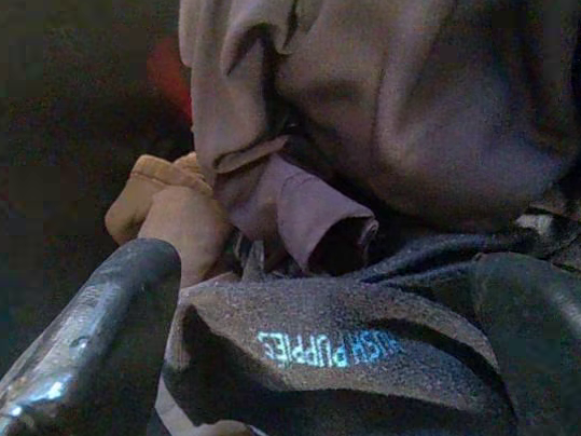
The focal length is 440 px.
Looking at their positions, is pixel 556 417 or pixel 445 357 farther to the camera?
pixel 445 357

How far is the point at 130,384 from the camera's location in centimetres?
7.0

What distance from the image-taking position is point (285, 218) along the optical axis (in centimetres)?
16.6

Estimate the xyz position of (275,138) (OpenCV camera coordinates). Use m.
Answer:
(-0.006, -0.033, 0.181)

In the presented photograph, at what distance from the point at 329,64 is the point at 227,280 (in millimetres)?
160

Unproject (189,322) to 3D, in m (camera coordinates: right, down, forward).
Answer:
(-0.028, 0.028, 0.119)

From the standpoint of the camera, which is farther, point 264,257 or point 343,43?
point 264,257

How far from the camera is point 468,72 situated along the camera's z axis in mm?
115

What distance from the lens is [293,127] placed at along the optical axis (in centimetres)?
17.9

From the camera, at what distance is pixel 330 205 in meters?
0.148

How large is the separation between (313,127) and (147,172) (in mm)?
141

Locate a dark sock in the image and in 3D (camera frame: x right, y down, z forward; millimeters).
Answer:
[339,353], at (13, 36, 117)

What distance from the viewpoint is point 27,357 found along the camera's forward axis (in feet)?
0.200

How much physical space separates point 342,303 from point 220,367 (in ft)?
0.129

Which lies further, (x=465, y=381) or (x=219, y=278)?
(x=219, y=278)

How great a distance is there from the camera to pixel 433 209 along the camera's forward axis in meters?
0.136

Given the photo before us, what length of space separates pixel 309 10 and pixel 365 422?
0.119 meters

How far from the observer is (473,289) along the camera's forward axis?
100mm
